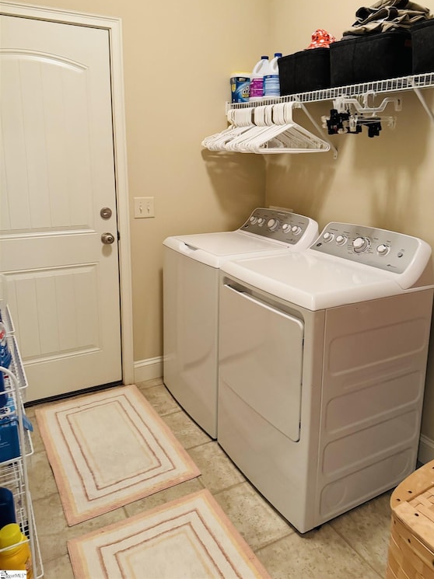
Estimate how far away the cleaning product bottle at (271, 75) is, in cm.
245.1
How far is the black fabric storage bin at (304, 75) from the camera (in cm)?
216.8
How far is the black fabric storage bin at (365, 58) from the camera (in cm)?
180.4
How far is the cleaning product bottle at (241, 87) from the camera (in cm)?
276.2
